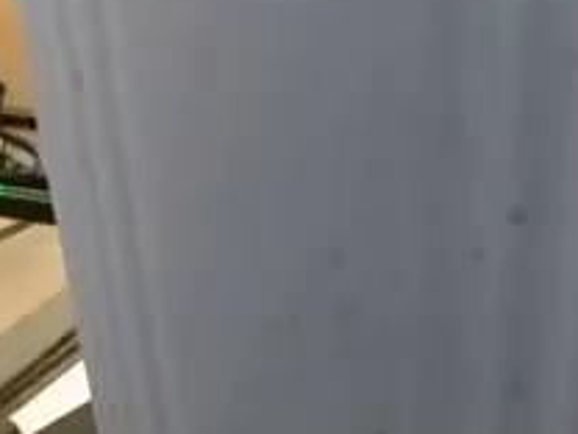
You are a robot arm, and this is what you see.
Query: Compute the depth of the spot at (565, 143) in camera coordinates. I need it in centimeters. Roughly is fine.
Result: 5
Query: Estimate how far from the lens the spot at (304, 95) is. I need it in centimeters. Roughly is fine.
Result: 5
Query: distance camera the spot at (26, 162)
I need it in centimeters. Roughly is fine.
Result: 77
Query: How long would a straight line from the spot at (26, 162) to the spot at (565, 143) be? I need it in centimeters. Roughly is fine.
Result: 76
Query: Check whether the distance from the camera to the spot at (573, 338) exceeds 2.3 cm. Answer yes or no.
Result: Yes
